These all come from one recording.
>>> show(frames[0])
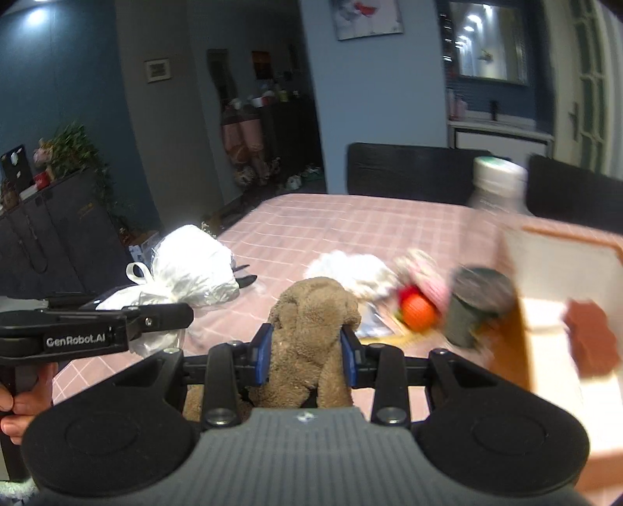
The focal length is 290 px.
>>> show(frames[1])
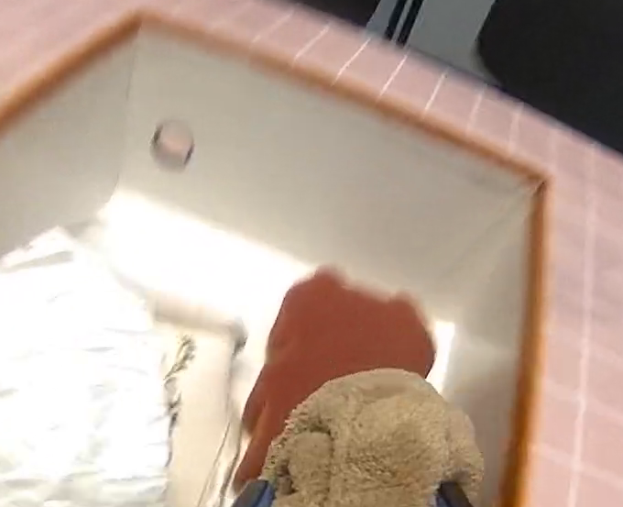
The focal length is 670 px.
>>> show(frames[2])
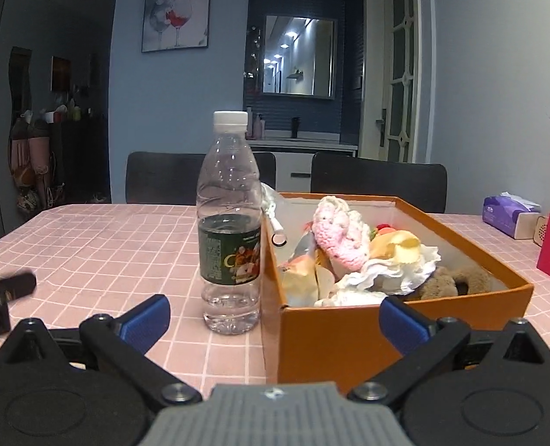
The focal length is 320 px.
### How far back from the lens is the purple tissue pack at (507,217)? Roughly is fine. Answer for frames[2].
~0.7 meters.

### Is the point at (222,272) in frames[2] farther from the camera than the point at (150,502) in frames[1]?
Yep.

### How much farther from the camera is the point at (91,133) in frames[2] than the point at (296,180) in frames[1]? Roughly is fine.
2.8 meters.

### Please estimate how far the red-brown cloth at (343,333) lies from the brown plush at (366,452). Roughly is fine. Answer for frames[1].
~0.2 meters.

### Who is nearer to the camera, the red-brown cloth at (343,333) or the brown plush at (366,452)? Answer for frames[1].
The brown plush.

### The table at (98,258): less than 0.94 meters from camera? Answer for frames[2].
Yep.

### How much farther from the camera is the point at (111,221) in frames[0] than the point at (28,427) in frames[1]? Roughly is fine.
1.4 meters.

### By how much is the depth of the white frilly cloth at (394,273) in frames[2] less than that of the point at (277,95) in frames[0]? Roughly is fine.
2.7 meters.

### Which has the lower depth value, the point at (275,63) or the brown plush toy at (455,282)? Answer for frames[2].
The brown plush toy at (455,282).

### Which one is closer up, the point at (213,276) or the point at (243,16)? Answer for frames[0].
The point at (213,276).

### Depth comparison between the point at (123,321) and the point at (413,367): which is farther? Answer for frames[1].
The point at (413,367).

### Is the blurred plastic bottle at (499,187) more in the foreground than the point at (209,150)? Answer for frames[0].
Yep.

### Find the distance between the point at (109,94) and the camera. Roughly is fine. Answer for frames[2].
~1.9 meters.

